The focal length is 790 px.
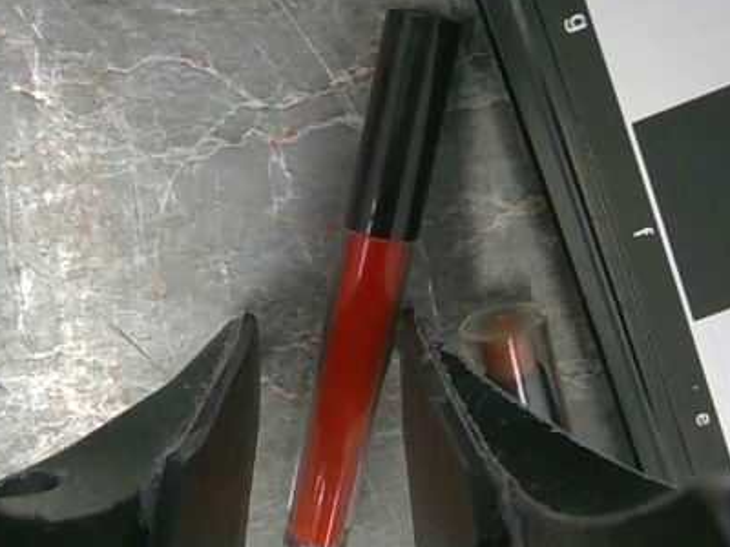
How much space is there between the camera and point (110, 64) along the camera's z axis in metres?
0.140

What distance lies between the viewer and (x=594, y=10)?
0.121 meters

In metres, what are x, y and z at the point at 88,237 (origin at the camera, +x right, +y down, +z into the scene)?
(-0.053, -0.007, 0.148)

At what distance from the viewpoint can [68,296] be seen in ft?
0.494

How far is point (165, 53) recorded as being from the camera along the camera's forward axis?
0.140m

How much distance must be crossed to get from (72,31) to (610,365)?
4.38 inches

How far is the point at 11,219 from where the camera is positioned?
0.146 m

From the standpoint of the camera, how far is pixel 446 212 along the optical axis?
0.149 metres

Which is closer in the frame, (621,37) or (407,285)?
(621,37)

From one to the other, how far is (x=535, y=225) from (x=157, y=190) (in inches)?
2.81

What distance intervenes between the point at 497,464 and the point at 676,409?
0.069 meters

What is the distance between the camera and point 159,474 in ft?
0.253

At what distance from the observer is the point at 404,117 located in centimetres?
13.3

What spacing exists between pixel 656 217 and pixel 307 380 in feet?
0.234

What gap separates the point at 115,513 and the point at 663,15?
10.7 centimetres

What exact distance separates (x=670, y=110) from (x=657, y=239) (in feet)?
0.069

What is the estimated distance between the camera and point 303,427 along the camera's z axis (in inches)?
6.26

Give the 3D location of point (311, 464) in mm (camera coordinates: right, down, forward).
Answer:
(-10, 35, 149)

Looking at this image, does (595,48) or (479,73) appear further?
(479,73)

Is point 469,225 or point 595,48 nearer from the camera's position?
point 595,48

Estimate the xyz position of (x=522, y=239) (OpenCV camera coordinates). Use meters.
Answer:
(0.030, -0.007, 0.151)
